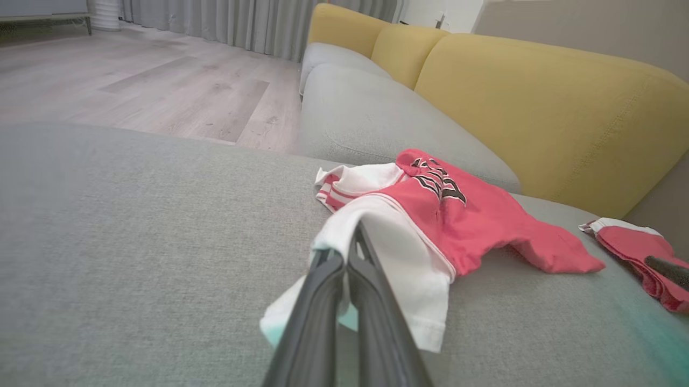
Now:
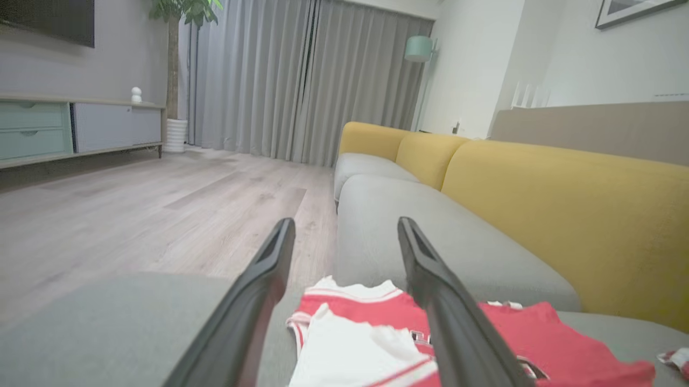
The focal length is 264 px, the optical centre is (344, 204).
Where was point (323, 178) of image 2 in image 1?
[289, 72]
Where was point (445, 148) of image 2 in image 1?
[424, 42]
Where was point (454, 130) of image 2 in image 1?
[438, 24]
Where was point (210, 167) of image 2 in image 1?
[153, 49]
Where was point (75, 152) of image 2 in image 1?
out of view
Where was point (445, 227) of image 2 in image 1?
[408, 114]
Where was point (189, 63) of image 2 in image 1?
out of view
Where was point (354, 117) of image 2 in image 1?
[327, 1]
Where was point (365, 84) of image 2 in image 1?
out of view
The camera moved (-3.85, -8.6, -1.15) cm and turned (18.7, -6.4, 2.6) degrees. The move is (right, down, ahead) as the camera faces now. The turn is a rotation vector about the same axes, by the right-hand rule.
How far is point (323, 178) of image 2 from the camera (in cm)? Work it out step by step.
Same point in image 1: (289, 72)
Lens distortion: small
With the camera's turn undone = (289, 72) rotated by (-18.7, 6.4, -2.6) degrees = (320, 170)
Parallax in y = 170 - 178 = -8 px, too small to triangulate
Estimated depth ≈ 291.6 cm
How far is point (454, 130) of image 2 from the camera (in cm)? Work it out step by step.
Same point in image 1: (438, 24)
Lens distortion: small
With the camera's turn undone = (438, 24) rotated by (-18.7, 6.4, -2.6) degrees = (450, 122)
Parallax in y = 122 - 130 = -8 px, too small to triangulate
Estimated depth ≈ 224.8 cm
